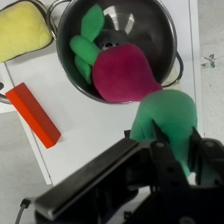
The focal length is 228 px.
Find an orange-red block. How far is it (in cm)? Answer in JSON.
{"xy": [33, 115], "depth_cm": 29.4}
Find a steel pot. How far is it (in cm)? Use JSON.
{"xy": [152, 28], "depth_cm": 25.0}
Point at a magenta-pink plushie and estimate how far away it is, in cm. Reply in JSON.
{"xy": [124, 72], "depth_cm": 21.6}
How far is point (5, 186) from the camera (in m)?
1.429
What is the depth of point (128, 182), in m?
0.122
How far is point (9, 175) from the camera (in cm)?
139.4
